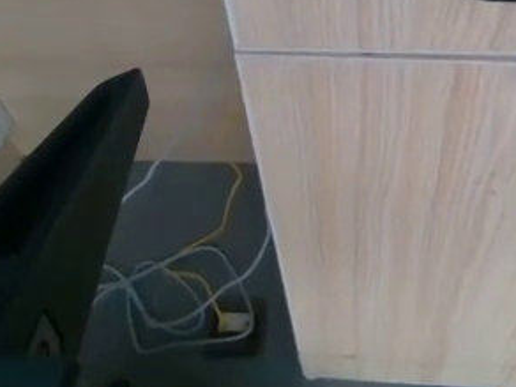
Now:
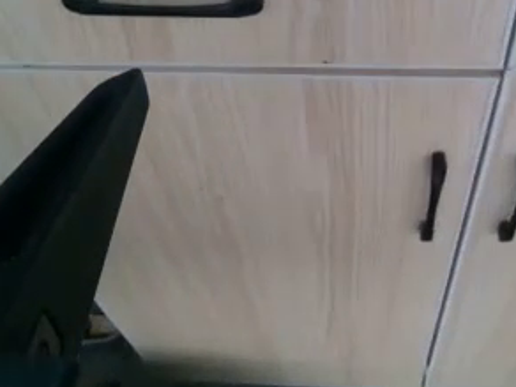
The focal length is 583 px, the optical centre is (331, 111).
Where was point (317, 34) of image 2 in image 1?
out of view
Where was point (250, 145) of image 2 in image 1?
out of view
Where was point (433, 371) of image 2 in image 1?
out of view
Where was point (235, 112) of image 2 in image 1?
out of view
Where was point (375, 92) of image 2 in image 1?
out of view
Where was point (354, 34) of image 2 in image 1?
out of view
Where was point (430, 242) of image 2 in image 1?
out of view
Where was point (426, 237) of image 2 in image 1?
out of view
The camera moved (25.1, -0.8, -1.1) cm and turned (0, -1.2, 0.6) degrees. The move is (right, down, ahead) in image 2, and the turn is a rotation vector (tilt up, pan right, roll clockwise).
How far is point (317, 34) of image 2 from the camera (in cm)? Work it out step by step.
Match in image 1: out of view, so can't triangulate
Depth by eye: about 37.1 cm
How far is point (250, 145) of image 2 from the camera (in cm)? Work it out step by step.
Match in image 1: out of view, so can't triangulate
Depth by eye: about 45.7 cm
